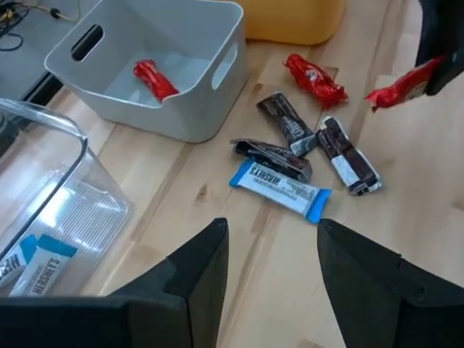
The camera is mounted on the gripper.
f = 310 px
Suppose wrapping paper unrolled sideways across the frame reached the candy seen at (401, 86) first and the blue-and-white bar second. Which edge, left or right, did it start at?

right

Which has fewer pixel columns between it and the image's right edge: the candy seen at (401, 86) or the blue-and-white bar?

the candy

